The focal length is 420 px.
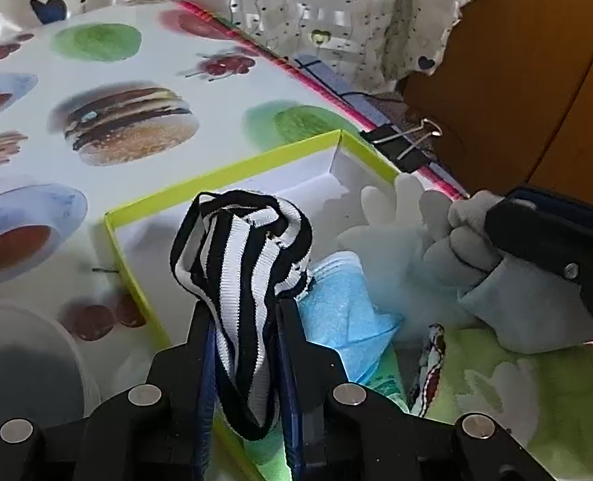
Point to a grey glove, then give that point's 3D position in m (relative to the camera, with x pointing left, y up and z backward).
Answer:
[512, 288], at (-0.082, -0.019, -0.144)

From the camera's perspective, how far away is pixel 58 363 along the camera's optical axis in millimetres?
111

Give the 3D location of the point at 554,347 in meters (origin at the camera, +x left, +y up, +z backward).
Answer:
(-0.102, -0.043, -0.139)

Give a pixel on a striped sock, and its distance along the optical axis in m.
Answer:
[242, 254], 0.112 m

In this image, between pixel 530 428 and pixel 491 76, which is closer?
pixel 530 428

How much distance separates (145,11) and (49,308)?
361 millimetres

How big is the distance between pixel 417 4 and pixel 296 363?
84.3 cm

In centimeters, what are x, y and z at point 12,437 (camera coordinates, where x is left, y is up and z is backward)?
(5.0, -3.8, -5.8)

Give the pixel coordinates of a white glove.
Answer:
(389, 220)

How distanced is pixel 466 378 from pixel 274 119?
0.228 metres

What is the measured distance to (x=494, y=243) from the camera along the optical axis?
14.1 centimetres

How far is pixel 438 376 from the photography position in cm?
13.9

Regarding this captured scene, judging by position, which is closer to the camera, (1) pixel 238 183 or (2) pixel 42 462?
(2) pixel 42 462

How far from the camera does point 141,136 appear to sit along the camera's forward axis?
262 mm

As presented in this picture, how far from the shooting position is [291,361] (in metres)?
0.093

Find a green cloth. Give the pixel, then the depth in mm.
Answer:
(539, 397), 134 mm

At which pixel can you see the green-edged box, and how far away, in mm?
(226, 175), 209 mm

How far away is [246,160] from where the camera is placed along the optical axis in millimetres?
214

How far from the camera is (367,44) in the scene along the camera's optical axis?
2.458ft

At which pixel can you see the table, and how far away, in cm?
[122, 69], 31.0 cm

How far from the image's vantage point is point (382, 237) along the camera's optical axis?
0.601ft

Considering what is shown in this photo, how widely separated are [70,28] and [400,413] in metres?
0.447

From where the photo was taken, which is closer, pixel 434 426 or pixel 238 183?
pixel 434 426
